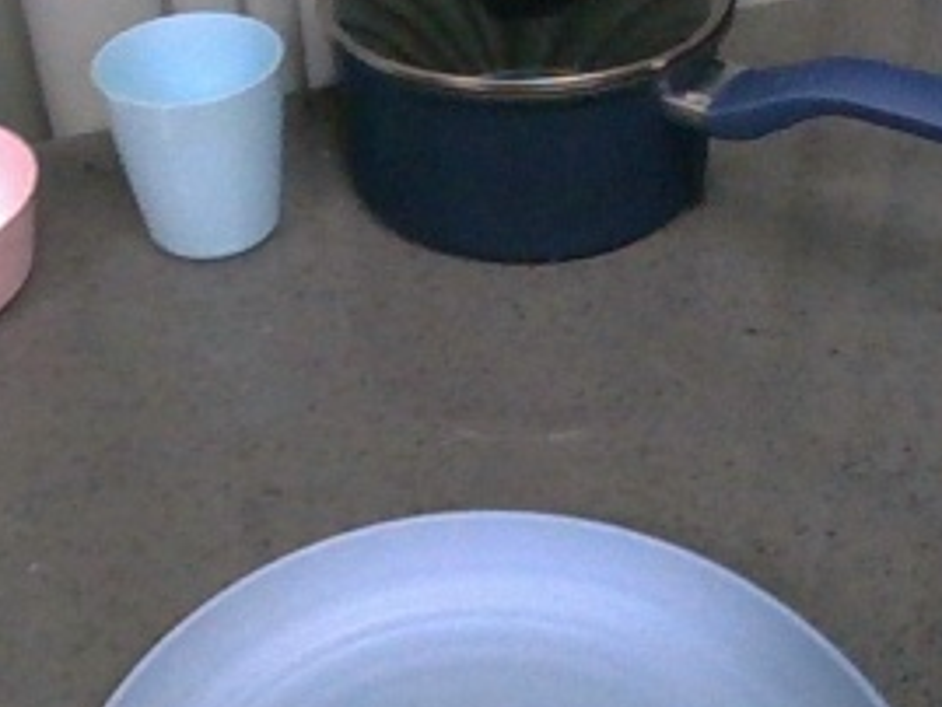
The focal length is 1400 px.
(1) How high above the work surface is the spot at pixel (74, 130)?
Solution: around 0 millimeters
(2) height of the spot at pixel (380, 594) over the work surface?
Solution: around 16 millimeters
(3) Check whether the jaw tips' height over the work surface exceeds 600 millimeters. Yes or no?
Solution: no
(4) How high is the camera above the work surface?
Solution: around 338 millimeters
